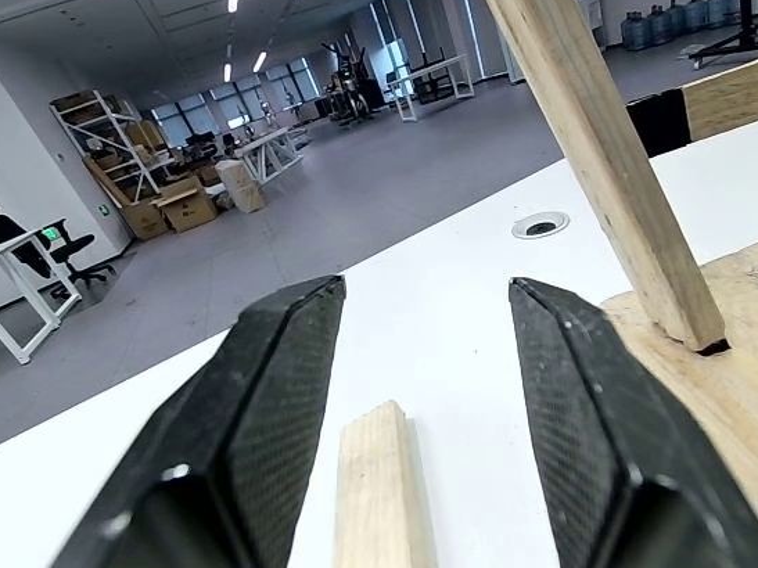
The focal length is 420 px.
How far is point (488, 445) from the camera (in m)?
0.23
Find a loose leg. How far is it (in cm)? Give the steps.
Position in the image: (383, 498)
Opposite edges: (337, 489), (426, 489)
Size in the image = 426 - 337 = 89 px
Real size: about 4.5 cm
Depth = focal length * real size / size in the image = 420 * 4.5 / 89 = 21.2 cm
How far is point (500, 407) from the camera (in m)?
0.25
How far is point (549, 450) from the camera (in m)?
0.07
